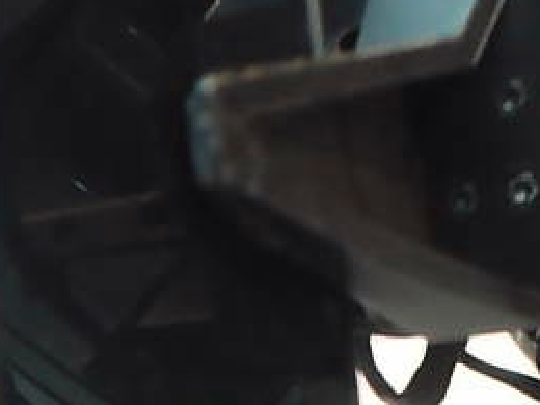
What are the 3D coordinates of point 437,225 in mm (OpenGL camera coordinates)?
(27, -4, -150)

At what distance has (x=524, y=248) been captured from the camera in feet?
0.477

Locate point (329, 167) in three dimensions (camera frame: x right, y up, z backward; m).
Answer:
(0.008, 0.005, -0.128)

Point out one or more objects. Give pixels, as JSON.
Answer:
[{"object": "phone", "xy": [88, 225]}]

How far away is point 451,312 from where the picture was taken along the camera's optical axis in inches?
5.43

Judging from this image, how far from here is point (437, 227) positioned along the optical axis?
15.0 centimetres

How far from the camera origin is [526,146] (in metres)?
0.145

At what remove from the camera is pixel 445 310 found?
13.7 centimetres

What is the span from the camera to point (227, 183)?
11.1 cm

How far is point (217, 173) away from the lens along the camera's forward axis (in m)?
0.111

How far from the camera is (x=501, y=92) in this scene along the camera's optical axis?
0.482 ft
